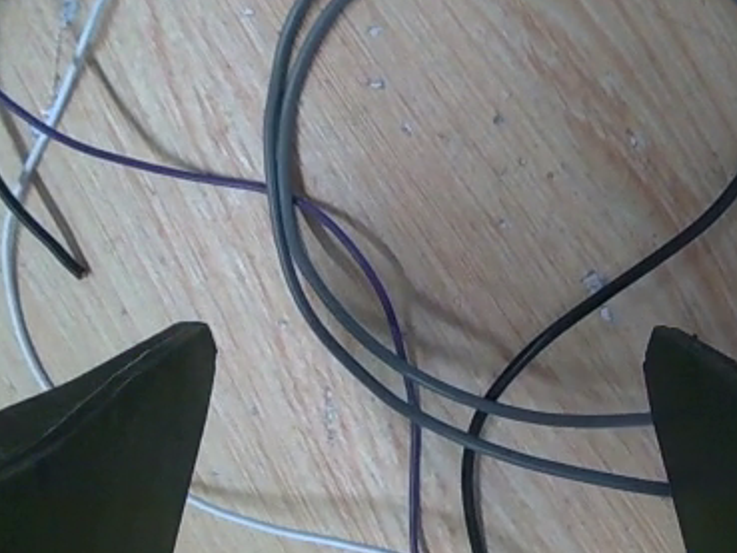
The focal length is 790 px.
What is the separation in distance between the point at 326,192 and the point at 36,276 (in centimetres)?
8.0

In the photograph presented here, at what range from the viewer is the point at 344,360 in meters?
0.182

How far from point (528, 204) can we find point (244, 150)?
65 millimetres

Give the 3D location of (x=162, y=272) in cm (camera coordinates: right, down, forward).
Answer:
(-4.8, -0.1, 19.3)

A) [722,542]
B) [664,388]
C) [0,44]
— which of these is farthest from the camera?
[0,44]

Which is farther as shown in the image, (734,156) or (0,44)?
(0,44)

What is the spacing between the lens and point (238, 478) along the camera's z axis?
0.654 feet

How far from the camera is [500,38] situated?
0.158m

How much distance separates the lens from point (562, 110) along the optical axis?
0.516 ft

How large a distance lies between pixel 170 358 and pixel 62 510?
3.6 centimetres

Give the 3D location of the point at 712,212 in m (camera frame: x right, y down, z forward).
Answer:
(0.069, -0.013, 0.151)

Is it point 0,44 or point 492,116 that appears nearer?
point 492,116

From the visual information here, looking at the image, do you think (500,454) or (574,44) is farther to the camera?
(500,454)

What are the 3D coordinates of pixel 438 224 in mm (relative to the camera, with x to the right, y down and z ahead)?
(15, -11, 170)

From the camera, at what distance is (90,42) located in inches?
7.27

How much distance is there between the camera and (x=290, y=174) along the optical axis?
0.177 metres

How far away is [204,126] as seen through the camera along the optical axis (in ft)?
0.594

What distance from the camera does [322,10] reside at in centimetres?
16.7

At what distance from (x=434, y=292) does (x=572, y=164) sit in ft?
0.135

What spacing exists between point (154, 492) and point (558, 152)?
99mm

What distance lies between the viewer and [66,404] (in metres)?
0.106

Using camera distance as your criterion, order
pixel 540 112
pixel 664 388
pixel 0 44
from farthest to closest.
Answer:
pixel 0 44 > pixel 540 112 > pixel 664 388

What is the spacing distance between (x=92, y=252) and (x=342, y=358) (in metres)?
0.067
